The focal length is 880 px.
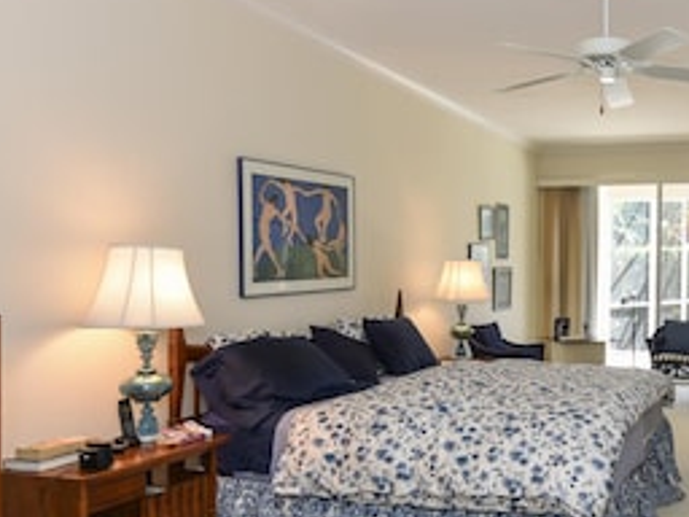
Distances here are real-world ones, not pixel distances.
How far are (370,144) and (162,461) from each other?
3160 millimetres

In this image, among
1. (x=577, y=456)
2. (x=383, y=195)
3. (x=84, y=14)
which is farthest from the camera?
(x=383, y=195)

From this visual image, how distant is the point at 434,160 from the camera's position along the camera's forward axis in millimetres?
7152

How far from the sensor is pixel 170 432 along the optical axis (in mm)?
3907

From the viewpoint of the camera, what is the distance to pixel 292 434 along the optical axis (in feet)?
12.7

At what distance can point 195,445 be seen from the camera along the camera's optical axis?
12.2 feet

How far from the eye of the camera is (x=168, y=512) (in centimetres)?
364

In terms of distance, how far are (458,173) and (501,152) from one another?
1.26m

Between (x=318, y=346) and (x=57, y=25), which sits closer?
(x=57, y=25)

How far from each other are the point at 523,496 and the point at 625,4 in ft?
8.78

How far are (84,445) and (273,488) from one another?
2.73ft

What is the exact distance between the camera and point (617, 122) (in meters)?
8.13

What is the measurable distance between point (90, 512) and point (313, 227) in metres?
2.48

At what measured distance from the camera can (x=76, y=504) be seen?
10.4 ft

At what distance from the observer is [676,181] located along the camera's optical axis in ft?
29.4

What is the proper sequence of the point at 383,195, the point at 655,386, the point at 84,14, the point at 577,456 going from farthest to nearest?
the point at 383,195 → the point at 655,386 → the point at 84,14 → the point at 577,456

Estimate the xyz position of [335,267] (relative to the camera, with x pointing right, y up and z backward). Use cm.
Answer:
(-4, -7, -556)

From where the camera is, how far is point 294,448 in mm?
3806

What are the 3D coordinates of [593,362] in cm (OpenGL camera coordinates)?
(233, -96, -797)

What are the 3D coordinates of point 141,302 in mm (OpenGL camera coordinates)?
(-772, -188, -3656)

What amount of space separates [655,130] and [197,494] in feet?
20.8

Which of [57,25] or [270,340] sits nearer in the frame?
[57,25]

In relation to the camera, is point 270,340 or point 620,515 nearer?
point 620,515
